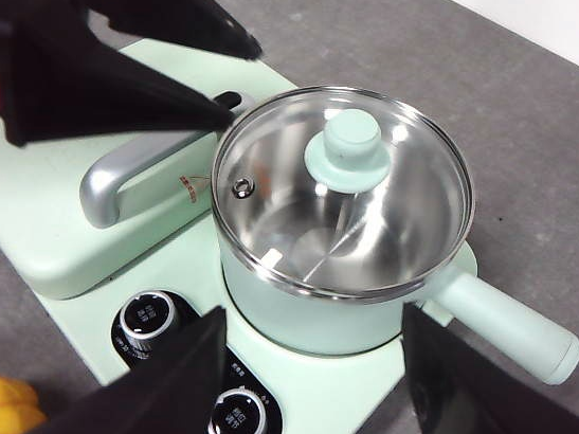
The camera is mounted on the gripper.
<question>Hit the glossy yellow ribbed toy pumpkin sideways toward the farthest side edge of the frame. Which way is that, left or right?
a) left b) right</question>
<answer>b</answer>
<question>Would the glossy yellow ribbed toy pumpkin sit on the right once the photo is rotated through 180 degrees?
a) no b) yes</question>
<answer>b</answer>
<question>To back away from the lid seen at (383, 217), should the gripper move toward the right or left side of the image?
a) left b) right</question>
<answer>a</answer>
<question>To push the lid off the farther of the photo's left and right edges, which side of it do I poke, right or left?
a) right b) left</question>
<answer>a</answer>
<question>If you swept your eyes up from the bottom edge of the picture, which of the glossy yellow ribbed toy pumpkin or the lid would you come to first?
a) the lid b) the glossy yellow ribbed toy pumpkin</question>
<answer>b</answer>
